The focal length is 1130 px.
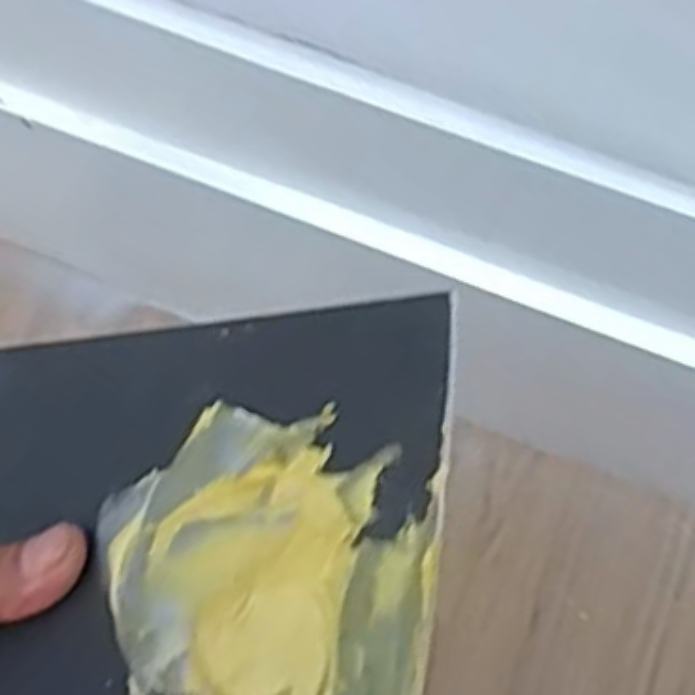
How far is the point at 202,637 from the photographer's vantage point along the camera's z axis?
1.009 feet

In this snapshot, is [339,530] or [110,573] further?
[110,573]

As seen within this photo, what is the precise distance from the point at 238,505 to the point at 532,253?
2.145 feet

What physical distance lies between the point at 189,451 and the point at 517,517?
1.279ft

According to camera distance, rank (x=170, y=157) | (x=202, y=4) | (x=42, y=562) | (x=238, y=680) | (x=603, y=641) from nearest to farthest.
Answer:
(x=238, y=680), (x=42, y=562), (x=202, y=4), (x=170, y=157), (x=603, y=641)

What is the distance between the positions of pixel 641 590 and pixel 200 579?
42.1 centimetres

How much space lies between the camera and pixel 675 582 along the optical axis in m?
0.668

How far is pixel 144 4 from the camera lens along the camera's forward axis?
1.558 feet

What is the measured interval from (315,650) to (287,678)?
1.1 centimetres

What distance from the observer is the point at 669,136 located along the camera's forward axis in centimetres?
41.2

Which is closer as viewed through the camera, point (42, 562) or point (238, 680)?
point (238, 680)

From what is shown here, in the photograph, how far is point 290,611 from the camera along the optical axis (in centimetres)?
29.6

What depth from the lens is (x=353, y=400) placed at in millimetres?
309

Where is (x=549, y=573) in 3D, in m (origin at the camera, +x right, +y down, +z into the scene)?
(0.122, 0.137, 0.674)

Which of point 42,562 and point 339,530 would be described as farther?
point 42,562

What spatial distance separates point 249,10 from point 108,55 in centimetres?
73.0

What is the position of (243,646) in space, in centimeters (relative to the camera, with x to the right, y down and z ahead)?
(-2.7, 8.0, 29.8)

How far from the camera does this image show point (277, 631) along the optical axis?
296 mm

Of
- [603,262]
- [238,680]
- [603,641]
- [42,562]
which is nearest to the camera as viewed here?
[238,680]

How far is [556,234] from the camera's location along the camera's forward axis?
92.9cm

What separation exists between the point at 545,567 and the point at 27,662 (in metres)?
0.400

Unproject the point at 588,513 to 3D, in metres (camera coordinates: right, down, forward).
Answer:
(0.149, 0.103, 0.689)

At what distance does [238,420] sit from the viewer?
0.328 m
